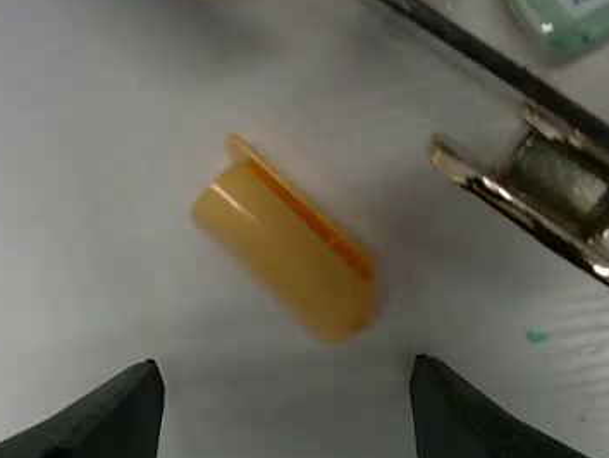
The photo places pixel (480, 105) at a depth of 13.5 centimeters.
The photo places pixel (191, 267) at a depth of 15.3 centimeters.
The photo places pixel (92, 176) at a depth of 15.3 centimeters.
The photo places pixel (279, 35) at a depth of 14.0 centimeters.
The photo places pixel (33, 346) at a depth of 16.5 centimeters.
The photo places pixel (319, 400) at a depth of 15.5 centimeters.
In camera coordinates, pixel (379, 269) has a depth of 14.5 centimeters.
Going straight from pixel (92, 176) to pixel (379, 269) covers 6.7 centimeters.
